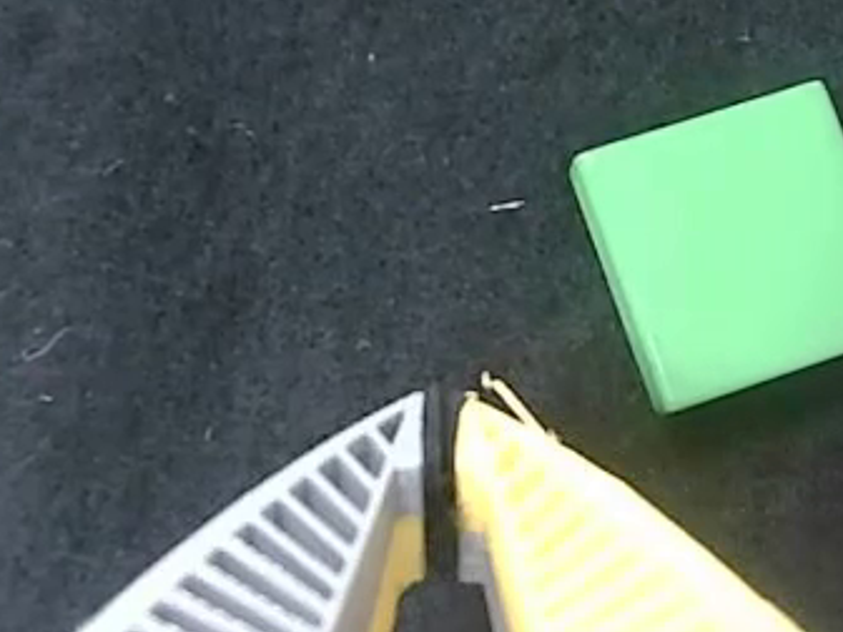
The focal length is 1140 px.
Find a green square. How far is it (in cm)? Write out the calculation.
Location: (743, 247)
Opposite edges: (699, 116), (788, 374)
Size in pixels = sqrt((788 - 699)^2 + (374 - 116)^2) = 273 px
Real size: about 3.5 cm
Distance from the camera = focal length * real size / size in pixels = 1140 * 3.5 / 273 = 14.6 cm
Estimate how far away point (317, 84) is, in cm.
15.4
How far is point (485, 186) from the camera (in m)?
0.15
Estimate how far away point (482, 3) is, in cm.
15.7
